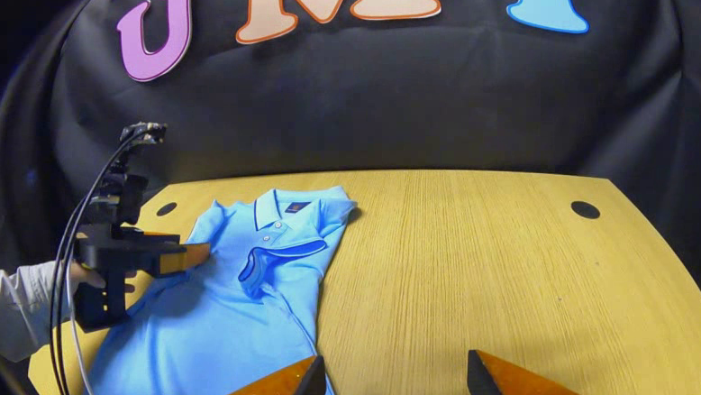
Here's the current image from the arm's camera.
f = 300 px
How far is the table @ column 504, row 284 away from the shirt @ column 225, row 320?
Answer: roughly 12in
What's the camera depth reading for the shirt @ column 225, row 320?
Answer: I'd estimate 11in.
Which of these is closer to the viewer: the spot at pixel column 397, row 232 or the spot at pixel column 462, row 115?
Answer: It looks like the spot at pixel column 397, row 232 is nearer.
